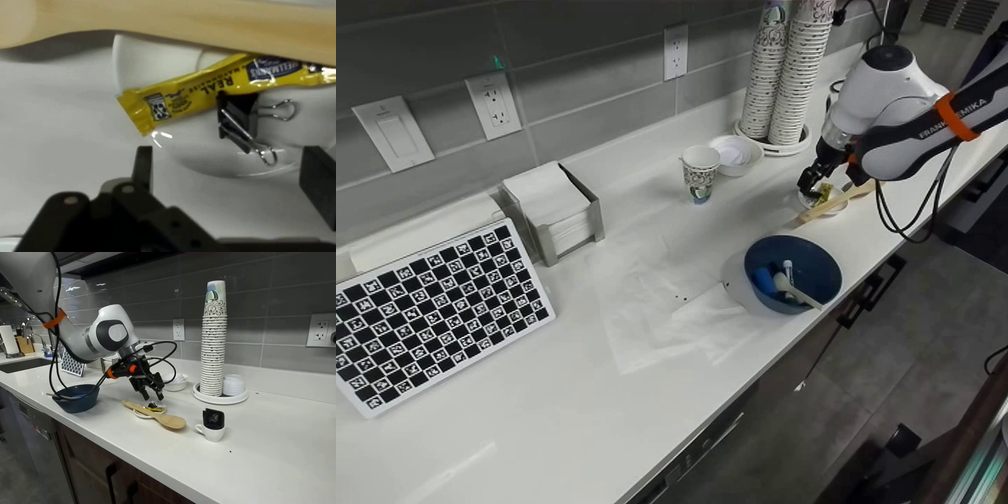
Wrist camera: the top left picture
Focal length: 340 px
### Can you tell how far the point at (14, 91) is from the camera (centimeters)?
The depth is 22.7 centimeters.

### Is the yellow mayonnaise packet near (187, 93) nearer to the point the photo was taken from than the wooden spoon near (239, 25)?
no

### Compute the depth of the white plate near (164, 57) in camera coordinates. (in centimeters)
Close to 17.5 centimeters.

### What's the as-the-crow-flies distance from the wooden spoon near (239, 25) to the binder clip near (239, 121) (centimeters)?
Approximately 5.1 centimeters.

